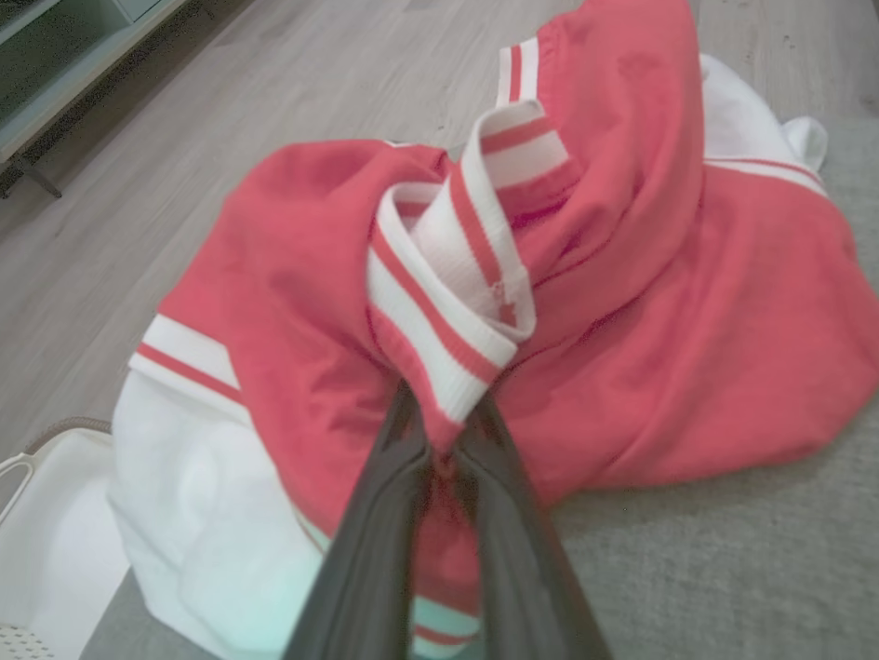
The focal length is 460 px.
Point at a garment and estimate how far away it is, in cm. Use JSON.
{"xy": [601, 272], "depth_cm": 9.9}
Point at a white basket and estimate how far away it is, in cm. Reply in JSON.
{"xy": [30, 582], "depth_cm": 45.7}
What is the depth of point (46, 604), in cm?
43.9
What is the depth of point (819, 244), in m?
0.104
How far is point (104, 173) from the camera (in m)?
1.195
